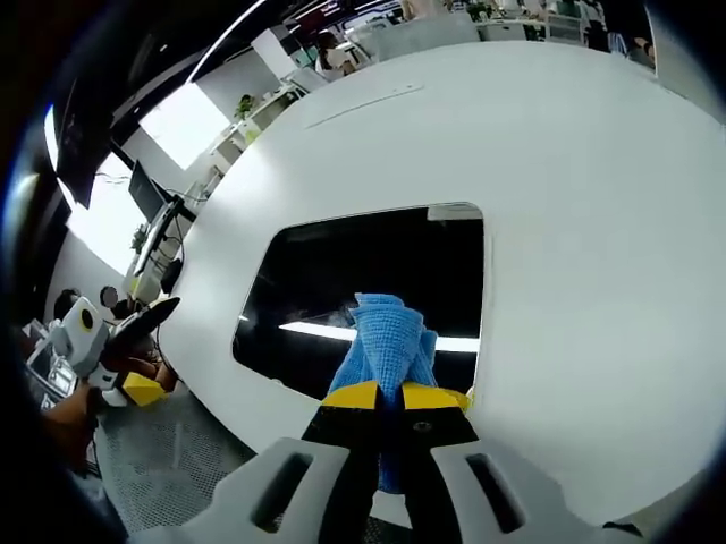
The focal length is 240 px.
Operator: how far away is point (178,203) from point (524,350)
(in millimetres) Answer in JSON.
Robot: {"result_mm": 1114}
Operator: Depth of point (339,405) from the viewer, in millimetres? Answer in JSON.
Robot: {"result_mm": 78}
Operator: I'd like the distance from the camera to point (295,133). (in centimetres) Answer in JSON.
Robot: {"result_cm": 51.4}
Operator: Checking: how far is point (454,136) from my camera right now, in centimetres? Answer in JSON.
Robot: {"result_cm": 22.6}
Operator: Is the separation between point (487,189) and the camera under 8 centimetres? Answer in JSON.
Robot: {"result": false}
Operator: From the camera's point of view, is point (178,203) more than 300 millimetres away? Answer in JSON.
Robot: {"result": true}
